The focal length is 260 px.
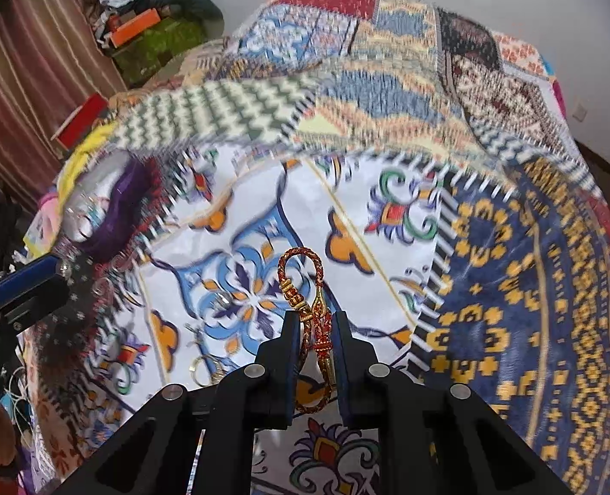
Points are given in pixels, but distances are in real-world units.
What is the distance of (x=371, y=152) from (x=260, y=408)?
15.2 cm

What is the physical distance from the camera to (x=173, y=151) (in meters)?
0.208

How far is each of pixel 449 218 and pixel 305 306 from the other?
0.320ft

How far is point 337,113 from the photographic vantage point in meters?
0.191

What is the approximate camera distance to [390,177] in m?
0.150

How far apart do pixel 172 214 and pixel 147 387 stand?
0.128 m

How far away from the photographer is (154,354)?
0.454ft

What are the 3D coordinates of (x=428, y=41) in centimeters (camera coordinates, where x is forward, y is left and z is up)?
(35.8, -23.7, 40.5)

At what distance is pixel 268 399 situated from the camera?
0.225 feet

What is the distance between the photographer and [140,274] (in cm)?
16.6

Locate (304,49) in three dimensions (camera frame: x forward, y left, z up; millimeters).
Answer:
(402, 4, 376)

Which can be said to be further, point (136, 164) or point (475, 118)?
point (475, 118)

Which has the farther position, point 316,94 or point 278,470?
point 316,94

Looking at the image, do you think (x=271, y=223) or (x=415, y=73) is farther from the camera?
(x=415, y=73)

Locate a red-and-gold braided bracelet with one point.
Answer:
(304, 271)

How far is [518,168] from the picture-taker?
6.74 inches

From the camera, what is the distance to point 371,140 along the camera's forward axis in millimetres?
170

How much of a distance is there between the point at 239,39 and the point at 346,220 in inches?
20.09
